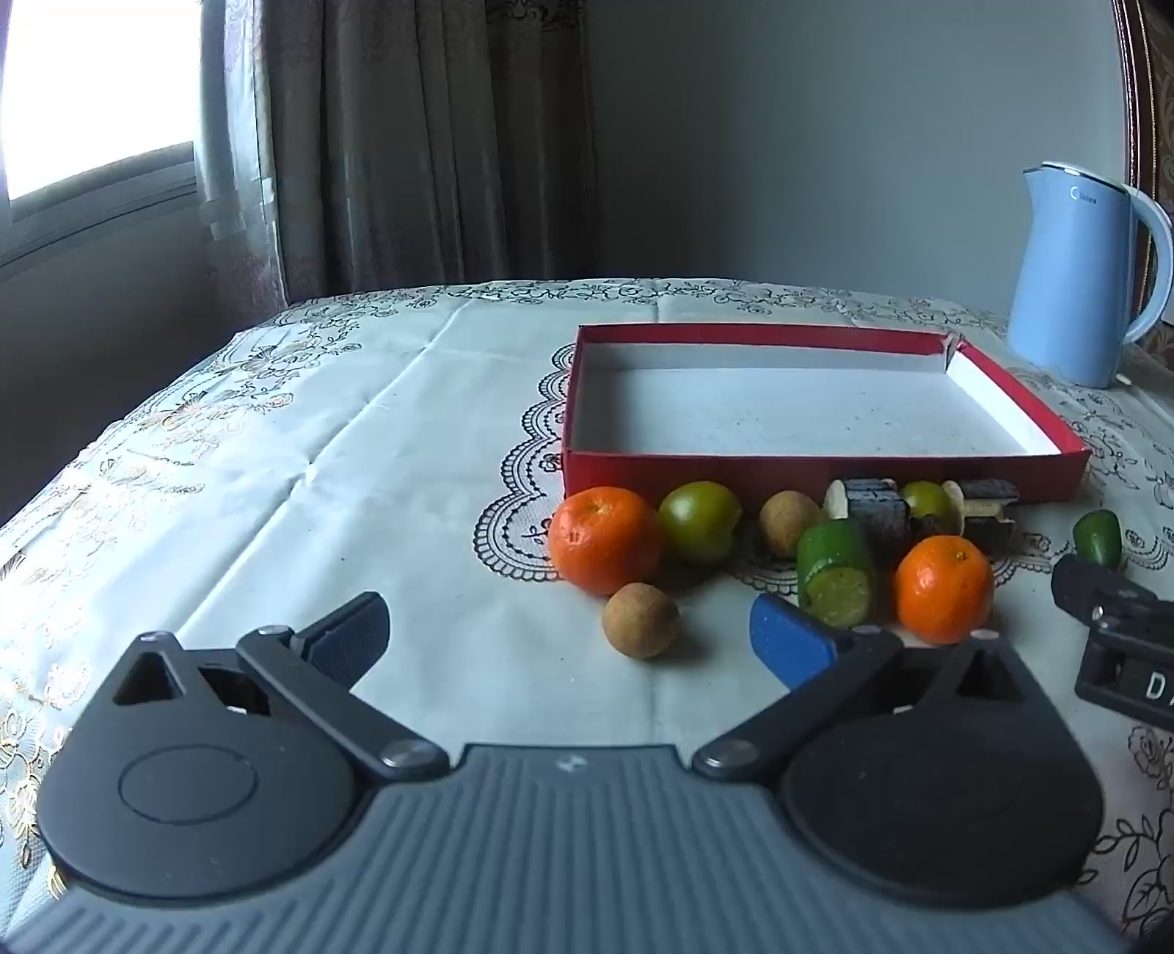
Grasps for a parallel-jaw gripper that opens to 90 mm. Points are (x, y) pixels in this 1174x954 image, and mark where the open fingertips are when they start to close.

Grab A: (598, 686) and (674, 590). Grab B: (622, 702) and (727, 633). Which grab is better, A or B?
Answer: A

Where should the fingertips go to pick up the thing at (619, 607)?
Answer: [[572, 630], [709, 637]]

